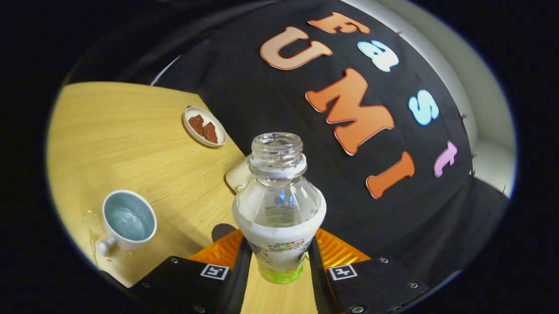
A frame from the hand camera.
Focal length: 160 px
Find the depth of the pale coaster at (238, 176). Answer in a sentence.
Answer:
The camera's distance to the pale coaster at (238, 176) comes out to 45.0 cm.
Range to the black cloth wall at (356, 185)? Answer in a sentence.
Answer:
The black cloth wall at (356, 185) has a depth from the camera of 69.4 cm.
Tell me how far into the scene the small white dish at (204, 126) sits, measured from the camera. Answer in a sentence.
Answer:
In camera coordinates, the small white dish at (204, 126) has a depth of 59.7 cm.
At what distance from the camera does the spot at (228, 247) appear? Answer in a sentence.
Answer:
From the viewpoint of this photo, the spot at (228, 247) is 9.9 cm away.
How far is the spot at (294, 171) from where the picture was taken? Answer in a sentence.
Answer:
From the viewpoint of this photo, the spot at (294, 171) is 8.3 cm away.
